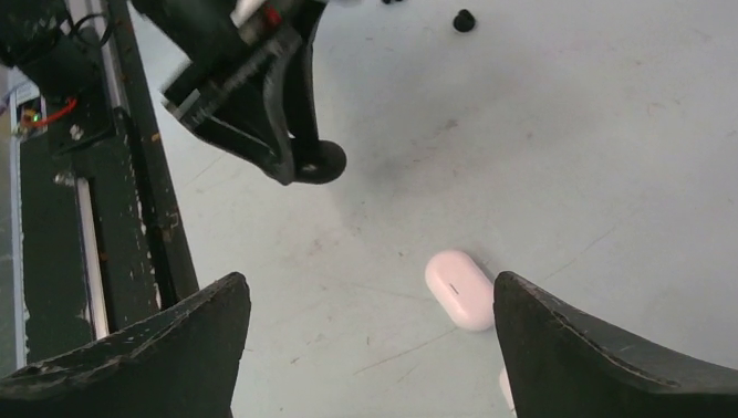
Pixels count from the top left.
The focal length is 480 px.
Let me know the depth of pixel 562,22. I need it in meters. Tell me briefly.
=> Pixel 562,22 is at a depth of 0.496m.
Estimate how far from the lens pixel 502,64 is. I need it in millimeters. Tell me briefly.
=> The camera sees pixel 502,64 at a depth of 478mm.
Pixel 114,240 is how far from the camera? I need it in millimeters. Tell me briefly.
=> The distance between the lens and pixel 114,240 is 442mm.
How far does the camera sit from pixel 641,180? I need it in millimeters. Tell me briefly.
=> Along the camera's viewing axis, pixel 641,180 is 391mm out.
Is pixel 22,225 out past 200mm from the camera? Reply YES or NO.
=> YES
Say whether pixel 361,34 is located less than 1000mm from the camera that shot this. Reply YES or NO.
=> YES
